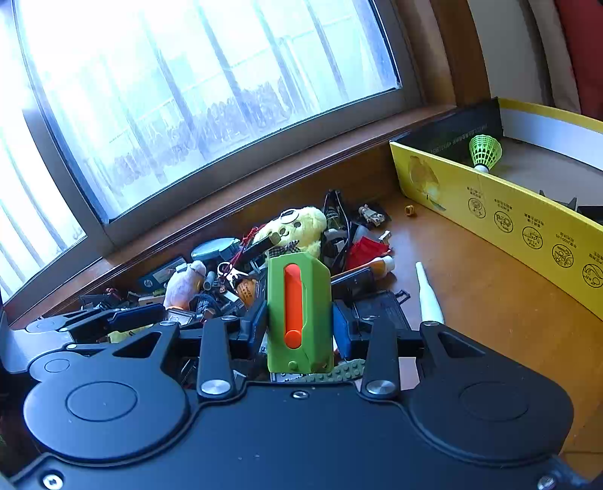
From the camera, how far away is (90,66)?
1.084ft

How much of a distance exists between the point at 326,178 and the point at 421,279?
0.210 meters

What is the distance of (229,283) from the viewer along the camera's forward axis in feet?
1.065

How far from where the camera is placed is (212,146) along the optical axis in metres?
0.466

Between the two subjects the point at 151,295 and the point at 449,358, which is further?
the point at 151,295

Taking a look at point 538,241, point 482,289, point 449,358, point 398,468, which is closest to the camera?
point 398,468

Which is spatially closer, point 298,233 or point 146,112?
point 298,233

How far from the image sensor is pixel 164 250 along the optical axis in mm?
389

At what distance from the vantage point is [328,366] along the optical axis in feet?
0.400

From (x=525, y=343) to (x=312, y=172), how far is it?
34.8cm

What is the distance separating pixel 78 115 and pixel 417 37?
2.159ft

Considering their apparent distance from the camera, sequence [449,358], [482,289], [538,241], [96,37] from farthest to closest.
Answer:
1. [96,37]
2. [482,289]
3. [538,241]
4. [449,358]

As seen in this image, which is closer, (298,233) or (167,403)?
(167,403)

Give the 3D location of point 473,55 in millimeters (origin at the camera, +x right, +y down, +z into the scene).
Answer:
(334, -347, 375)

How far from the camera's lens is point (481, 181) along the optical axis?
24.5 centimetres

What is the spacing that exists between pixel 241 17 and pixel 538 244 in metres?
0.551

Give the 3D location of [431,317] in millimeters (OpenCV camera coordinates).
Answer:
(123, 74, 234)

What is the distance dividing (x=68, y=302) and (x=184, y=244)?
0.911 feet

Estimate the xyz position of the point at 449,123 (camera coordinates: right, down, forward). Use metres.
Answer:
(0.261, -0.197, 0.408)

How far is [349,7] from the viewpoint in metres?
0.402

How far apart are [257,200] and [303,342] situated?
303 mm

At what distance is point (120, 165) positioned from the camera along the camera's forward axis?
0.431 metres

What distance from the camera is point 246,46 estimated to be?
1.337ft
